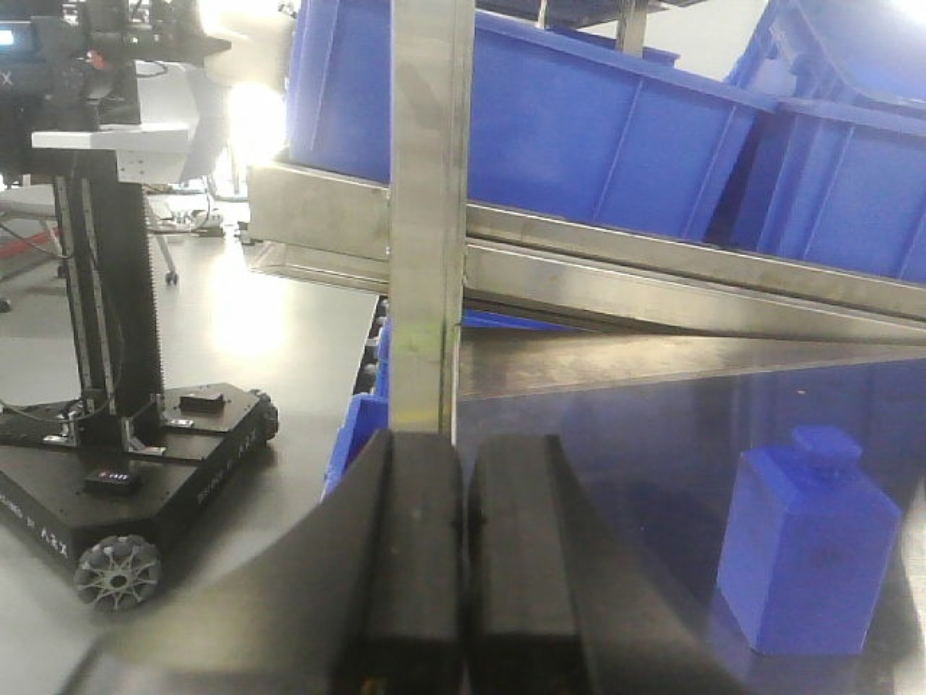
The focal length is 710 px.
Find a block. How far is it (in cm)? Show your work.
Location: (803, 545)
Endpoints: (788, 654), (832, 428)
Span in pixels = √((832 - 788)² + (654 - 428)²) = 230 px
Real span ≈ 9.0 cm
Depth = focal length × real span / span in pixels = 710 × 9.0 / 230 = 27.8 cm
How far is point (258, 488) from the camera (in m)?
1.758
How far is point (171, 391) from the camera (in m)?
1.819
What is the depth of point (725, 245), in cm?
69.5
